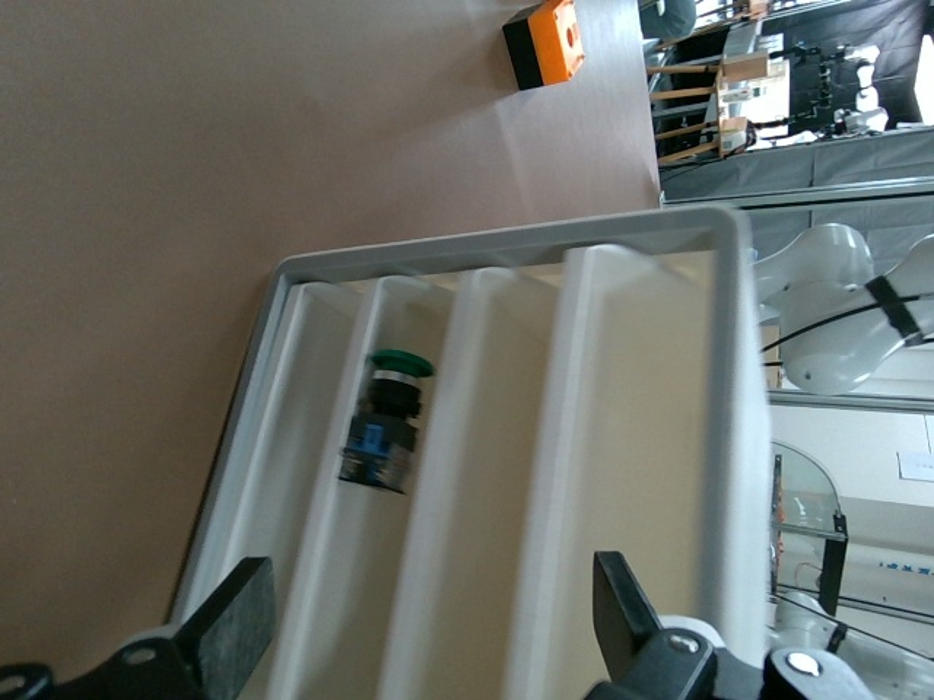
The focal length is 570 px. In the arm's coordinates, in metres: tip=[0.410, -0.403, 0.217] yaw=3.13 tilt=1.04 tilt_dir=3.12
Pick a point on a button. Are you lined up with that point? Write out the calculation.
Button: pixel (388, 423)
Spot straight below the gripper: (56, 466)
Gap right in the picture ≈ 0.117 m
Gap up in the picture ≈ 0.010 m
Picture right, in the arm's axes = (cos(yaw), sin(yaw)) = (cos(3.13), sin(3.13)) = (-1.000, 0.012)
Picture up, in the arm's axes = (-sin(yaw), cos(yaw)) = (-0.012, -1.000)
Move = gap right * picture right + gap up * picture up = 0.117 * (-1.000, 0.012) + 0.010 * (-0.012, -1.000) = (-0.117, -0.009) m
New position = tip + move = (0.410, -0.403) + (-0.117, -0.009) = (0.293, -0.412) m
Length of the move = sqrt((-0.117)^2 + (-0.009)^2) = 0.117 m
Lined up (within 0.02 m)? 0.117 >= 0.02, so no
